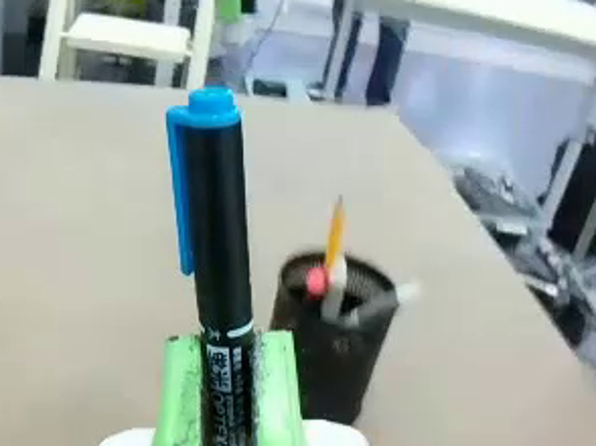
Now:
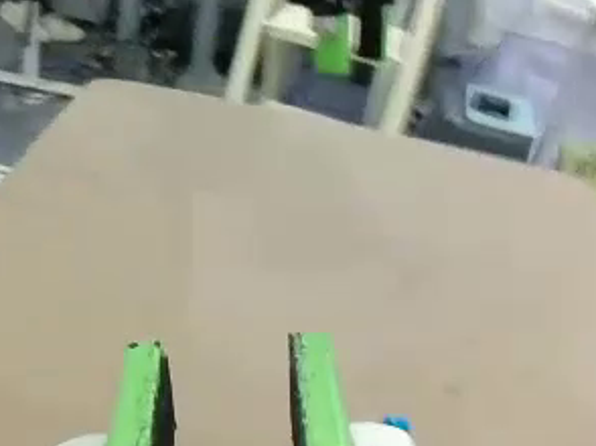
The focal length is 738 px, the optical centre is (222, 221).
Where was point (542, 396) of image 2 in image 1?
[405, 250]
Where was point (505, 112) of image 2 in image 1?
[284, 93]
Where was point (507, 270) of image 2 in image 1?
[349, 176]
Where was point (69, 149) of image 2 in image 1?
out of view
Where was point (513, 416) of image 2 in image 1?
[390, 264]
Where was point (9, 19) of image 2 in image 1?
out of view
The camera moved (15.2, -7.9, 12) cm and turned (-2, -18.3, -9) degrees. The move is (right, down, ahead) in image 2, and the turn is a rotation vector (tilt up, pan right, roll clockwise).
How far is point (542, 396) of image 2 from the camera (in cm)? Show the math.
In image 1: (405, 250)
Lens distortion: too large to triangulate
Depth ≈ 49.9 cm
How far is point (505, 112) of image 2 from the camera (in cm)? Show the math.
In image 1: (284, 93)
Lens distortion: too large to triangulate
Depth ≈ 185.1 cm
